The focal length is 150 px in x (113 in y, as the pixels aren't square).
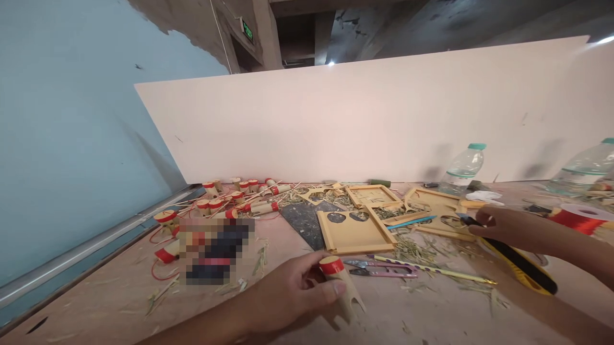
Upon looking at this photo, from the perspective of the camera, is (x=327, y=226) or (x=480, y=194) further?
(x=480, y=194)

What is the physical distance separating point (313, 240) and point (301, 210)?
12.1cm

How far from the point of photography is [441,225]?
0.351 metres

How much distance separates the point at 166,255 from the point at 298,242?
268mm

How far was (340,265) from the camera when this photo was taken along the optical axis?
8.08 inches

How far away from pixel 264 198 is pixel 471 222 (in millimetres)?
528

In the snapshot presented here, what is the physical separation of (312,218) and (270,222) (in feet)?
0.380

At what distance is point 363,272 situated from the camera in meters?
0.260

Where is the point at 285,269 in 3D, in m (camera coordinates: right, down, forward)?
(-0.024, 0.173, 0.199)

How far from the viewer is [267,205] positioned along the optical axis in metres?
0.438

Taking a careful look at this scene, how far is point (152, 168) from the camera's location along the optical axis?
2.289ft

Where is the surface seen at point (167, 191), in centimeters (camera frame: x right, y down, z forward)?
(-70.5, 13.4, 76.6)

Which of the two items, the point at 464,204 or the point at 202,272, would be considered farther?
the point at 464,204

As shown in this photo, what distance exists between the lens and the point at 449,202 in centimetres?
43.2

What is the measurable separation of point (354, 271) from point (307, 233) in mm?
126

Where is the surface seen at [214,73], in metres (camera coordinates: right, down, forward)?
(-0.755, -1.114, 1.257)

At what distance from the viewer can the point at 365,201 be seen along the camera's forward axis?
458 mm

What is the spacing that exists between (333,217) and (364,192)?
0.191 metres

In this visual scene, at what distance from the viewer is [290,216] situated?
41.5 centimetres

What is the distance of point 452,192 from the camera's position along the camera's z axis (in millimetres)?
495

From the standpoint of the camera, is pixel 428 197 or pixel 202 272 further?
pixel 428 197
